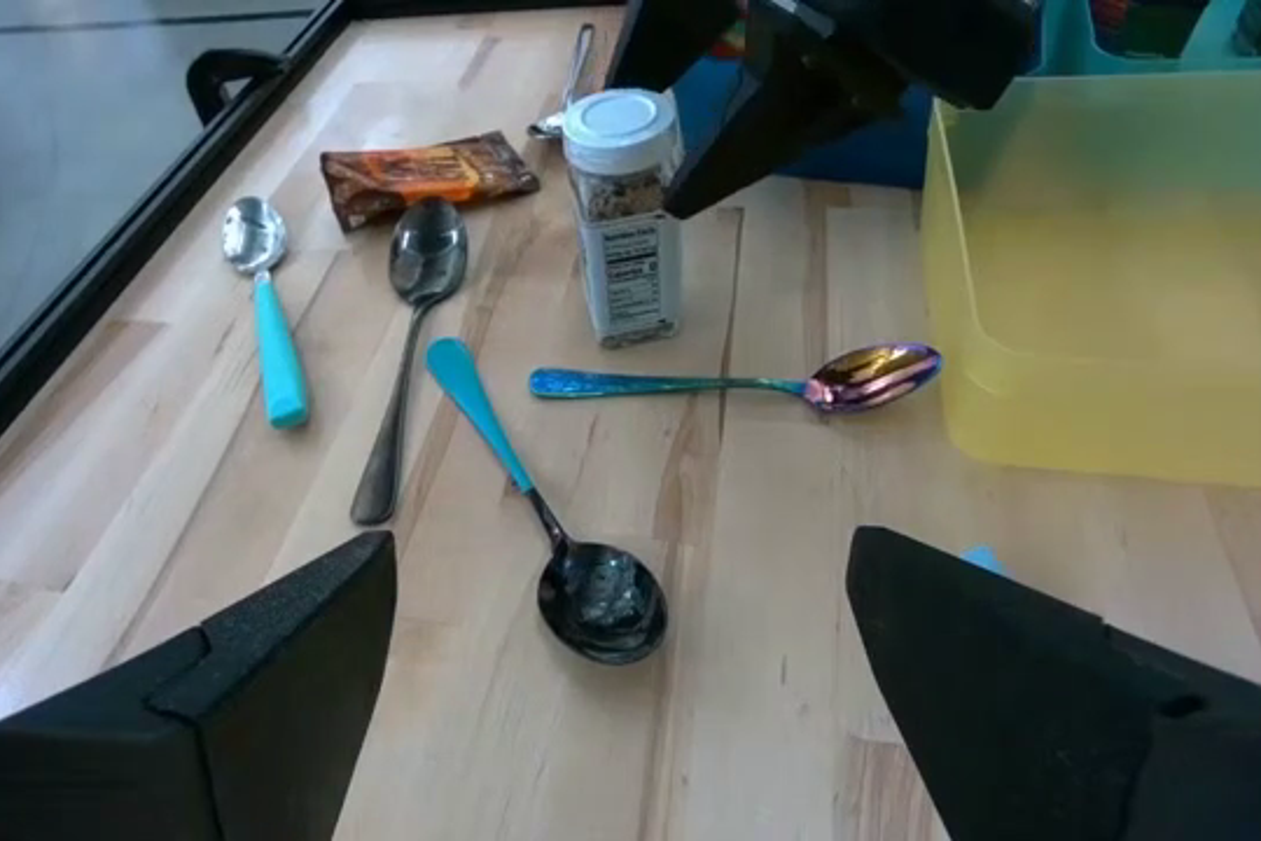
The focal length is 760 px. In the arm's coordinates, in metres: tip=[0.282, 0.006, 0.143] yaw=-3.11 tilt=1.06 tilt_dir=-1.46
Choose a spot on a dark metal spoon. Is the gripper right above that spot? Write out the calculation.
Dark metal spoon: at (426, 253)
Spot straight below the gripper: (661, 827)
Error right in the picture ~ -0.099 m
Error up in the picture ~ 0.272 m
Picture right, in the arm's axes = (cos(yaw), sin(yaw)) = (cos(-3.11), sin(-3.11)) = (-1.000, -0.032)
Picture up, in the arm's axes = (-sin(yaw), cos(yaw)) = (0.032, -1.000)
Move = error right * picture right + error up * picture up = -0.099 * (-1.000, -0.032) + 0.272 * (0.032, -1.000) = (0.108, -0.269) m
New position = tip + move = (0.282, 0.006) + (0.108, -0.269) = (0.390, -0.263) m
Length of the move = sqrt(0.108**2 + (-0.269)**2) = 0.290 m
Lined up (within 0.02 m)? 0.290 >= 0.02, so no
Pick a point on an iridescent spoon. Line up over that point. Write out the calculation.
Iridescent spoon: at (883, 372)
Spot straight below the gripper: (661, 827)
Error right in the picture ~ 0.107 m
Error up in the picture ~ 0.165 m
Picture right, in the arm's axes = (cos(yaw), sin(yaw)) = (cos(-3.11), sin(-3.11)) = (-1.000, -0.032)
Picture up, in the arm's axes = (-sin(yaw), cos(yaw)) = (0.032, -1.000)
Move = error right * picture right + error up * picture up = 0.107 * (-1.000, -0.032) + 0.165 * (0.032, -1.000) = (-0.102, -0.168) m
New position = tip + move = (0.282, 0.006) + (-0.102, -0.168) = (0.180, -0.162) m
Length of the move = sqrt((-0.102)**2 + (-0.168)**2) = 0.197 m
Lined up already (within 0.02 m)? 0.197 >= 0.02, so no
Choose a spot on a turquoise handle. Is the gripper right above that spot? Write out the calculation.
Turquoise handle: at (447, 358)
Spot straight below the gripper: (661, 827)
Error right in the picture ~ -0.086 m
Error up in the picture ~ 0.210 m
Picture right, in the arm's axes = (cos(yaw), sin(yaw)) = (cos(-3.11), sin(-3.11)) = (-1.000, -0.032)
Picture up, in the arm's axes = (-sin(yaw), cos(yaw)) = (0.032, -1.000)
Move = error right * picture right + error up * picture up = -0.086 * (-1.000, -0.032) + 0.210 * (0.032, -1.000) = (0.093, -0.207) m
New position = tip + move = (0.282, 0.006) + (0.093, -0.207) = (0.375, -0.201) m
Length of the move = sqrt(0.093**2 + (-0.207)**2) = 0.227 m
Lined up (within 0.02 m)? 0.227 >= 0.02, so no
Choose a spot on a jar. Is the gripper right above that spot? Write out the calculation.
Jar: at (624, 153)
Spot straight below the gripper: (661, 827)
Error right in the picture ~ 0.008 m (measured parallel to the ground, though from here the point appears left of the landing spot)
Error up in the picture ~ 0.209 m
Picture right, in the arm's axes = (cos(yaw), sin(yaw)) = (cos(-3.11), sin(-3.11)) = (-1.000, -0.032)
Picture up, in the arm's axes = (-sin(yaw), cos(yaw)) = (0.032, -1.000)
Move = error right * picture right + error up * picture up = 0.008 * (-1.000, -0.032) + 0.209 * (0.032, -1.000) = (-0.001, -0.209) m
New position = tip + move = (0.282, 0.006) + (-0.001, -0.209) = (0.281, -0.203) m
Length of the move = sqrt((-0.001)**2 + (-0.209)**2) = 0.209 m
Lined up (within 0.02 m)? 0.209 >= 0.02, so no
